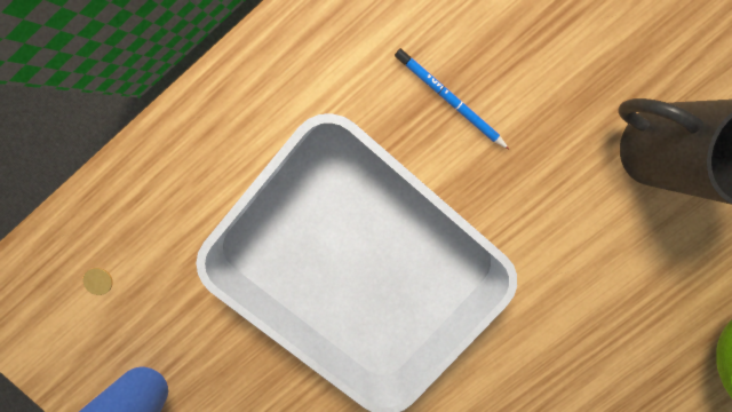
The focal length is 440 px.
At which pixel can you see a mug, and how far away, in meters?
(679, 148), 0.314 meters

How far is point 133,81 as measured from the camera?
3.584 ft

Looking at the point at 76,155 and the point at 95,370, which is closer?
the point at 95,370

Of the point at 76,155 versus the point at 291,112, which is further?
the point at 76,155

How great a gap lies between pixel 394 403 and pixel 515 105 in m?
0.271

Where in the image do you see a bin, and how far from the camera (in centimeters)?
(356, 266), 39.6 centimeters

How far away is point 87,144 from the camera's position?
1229mm

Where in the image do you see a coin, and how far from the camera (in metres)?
(97, 282), 0.393 metres

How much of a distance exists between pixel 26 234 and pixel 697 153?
528mm

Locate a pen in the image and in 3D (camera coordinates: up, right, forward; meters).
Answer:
(450, 97), at (0.089, 0.069, 0.365)

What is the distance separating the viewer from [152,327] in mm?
405

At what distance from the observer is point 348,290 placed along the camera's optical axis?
15.75 inches

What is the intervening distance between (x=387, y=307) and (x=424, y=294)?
3.6 centimetres

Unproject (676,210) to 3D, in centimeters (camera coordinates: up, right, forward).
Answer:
(-0.4, 27.8, 39.8)

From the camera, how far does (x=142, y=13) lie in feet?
2.822

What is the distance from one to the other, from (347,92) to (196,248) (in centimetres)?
19.0

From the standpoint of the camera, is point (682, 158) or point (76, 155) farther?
point (76, 155)

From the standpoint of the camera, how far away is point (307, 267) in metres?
0.395

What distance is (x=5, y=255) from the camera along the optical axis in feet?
1.273

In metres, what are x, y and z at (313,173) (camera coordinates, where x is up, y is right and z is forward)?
(0.028, -0.044, 0.379)

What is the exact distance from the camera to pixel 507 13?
361 millimetres
